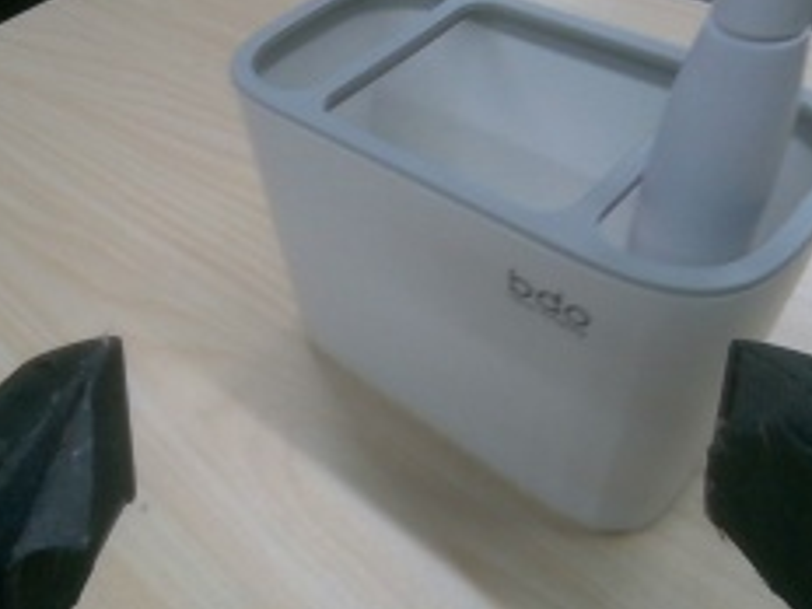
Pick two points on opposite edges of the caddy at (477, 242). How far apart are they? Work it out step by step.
Actual size ≈ 12.7 cm
Edges: (393, 397), (596, 26)
Apparent size = √((596 − 393)² + (397 − 26)²) = 423 px
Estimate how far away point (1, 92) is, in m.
0.43
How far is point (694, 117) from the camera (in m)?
0.14
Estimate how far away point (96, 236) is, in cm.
34.0
